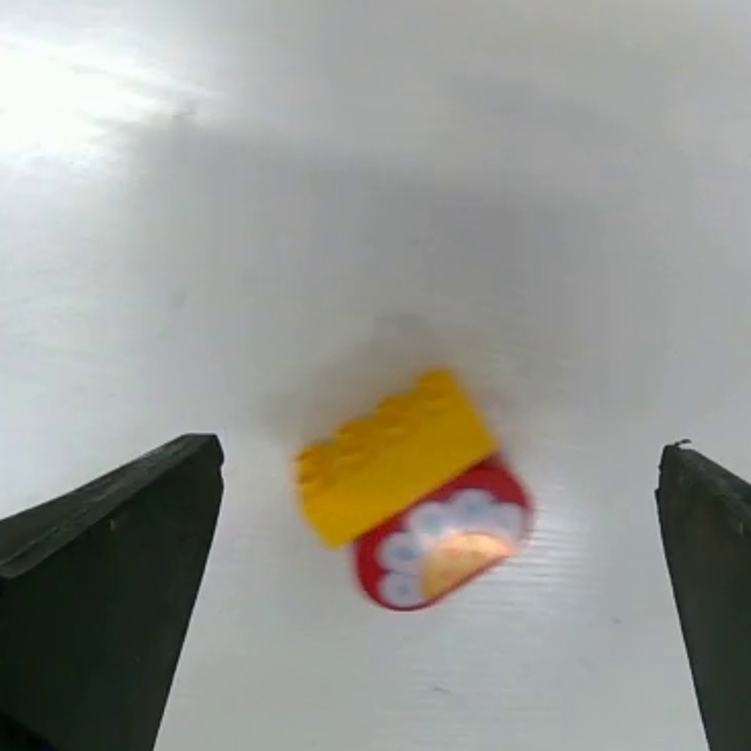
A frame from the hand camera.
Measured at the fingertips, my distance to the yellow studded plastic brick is 0.11 m.
